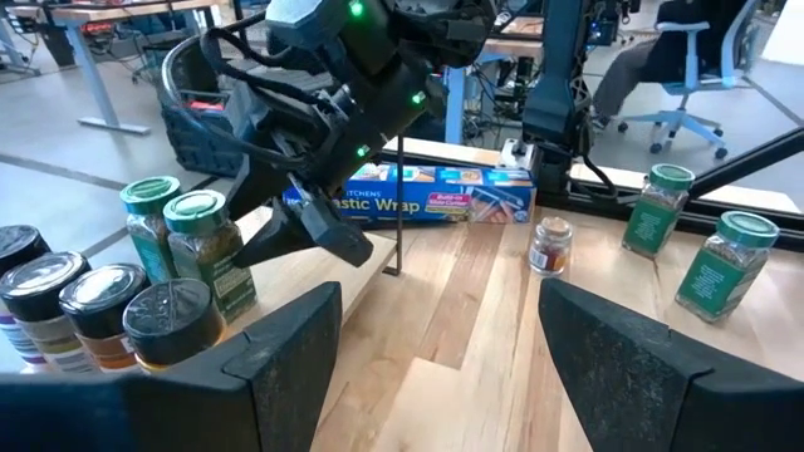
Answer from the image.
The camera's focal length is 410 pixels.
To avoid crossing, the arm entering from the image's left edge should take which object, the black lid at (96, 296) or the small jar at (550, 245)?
the black lid

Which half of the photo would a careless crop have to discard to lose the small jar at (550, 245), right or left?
right

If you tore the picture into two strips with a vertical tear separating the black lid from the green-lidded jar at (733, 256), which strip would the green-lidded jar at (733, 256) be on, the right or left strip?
right

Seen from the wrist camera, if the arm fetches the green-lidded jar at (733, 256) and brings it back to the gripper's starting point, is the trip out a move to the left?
no

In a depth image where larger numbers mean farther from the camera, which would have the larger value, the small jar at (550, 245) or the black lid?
the small jar

